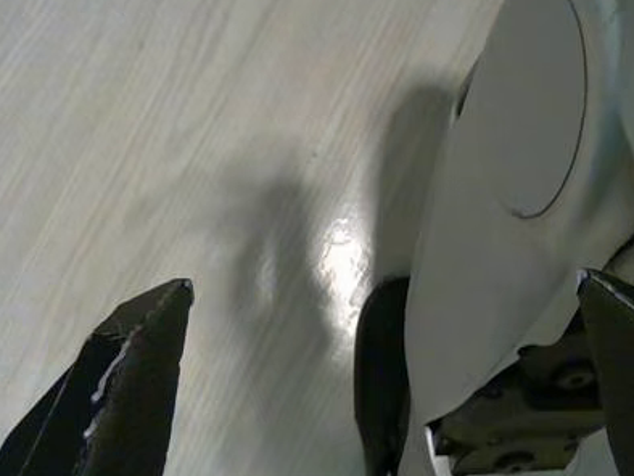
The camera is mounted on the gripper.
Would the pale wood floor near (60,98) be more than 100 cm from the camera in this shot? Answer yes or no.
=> no
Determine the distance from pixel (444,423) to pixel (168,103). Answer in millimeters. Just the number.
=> 333
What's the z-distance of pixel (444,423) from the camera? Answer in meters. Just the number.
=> 0.257
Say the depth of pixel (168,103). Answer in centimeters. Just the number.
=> 49.1
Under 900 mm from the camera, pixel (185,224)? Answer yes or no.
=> yes
